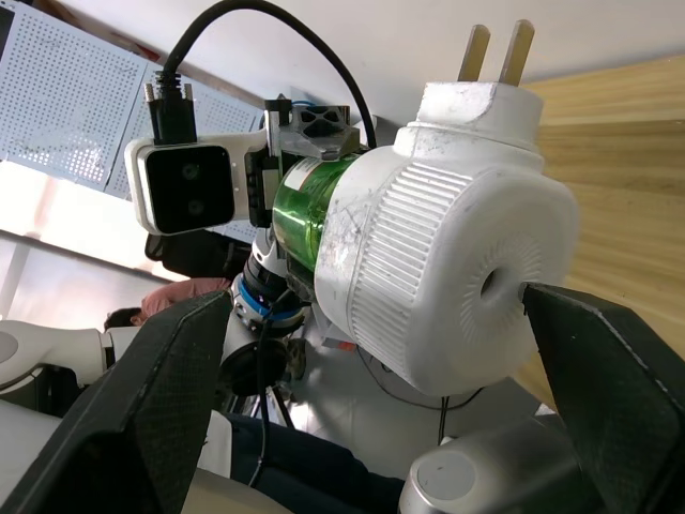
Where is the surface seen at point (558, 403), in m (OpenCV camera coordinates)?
(0.045, 0.030, 0.087)

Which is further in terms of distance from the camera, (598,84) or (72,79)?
(72,79)

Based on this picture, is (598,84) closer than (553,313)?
No

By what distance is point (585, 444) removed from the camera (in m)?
0.078

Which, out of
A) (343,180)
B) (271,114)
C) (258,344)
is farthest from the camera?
(258,344)

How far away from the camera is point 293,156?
0.201 metres

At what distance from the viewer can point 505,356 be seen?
0.371ft

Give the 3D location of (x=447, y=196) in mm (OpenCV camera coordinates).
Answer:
(23, -14, 91)

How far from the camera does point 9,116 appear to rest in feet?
3.821

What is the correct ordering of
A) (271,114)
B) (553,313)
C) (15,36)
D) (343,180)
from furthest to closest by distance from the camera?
(15,36), (271,114), (343,180), (553,313)

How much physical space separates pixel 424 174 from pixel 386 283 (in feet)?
0.090

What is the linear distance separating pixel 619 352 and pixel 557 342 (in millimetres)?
19

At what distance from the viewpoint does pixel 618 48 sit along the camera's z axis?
0.387 metres

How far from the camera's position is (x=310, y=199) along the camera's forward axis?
5.58 inches

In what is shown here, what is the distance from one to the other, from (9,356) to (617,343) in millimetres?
331

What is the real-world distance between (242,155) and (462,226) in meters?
0.154

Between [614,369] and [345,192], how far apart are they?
0.072 meters

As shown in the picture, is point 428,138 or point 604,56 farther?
point 604,56

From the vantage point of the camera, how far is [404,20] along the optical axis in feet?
1.649

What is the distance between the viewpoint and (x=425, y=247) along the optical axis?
0.301 feet

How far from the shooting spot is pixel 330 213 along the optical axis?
0.115 m

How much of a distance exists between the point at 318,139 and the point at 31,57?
1366mm

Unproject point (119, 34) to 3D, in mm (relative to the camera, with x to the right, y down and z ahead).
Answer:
(-644, -645, 1169)
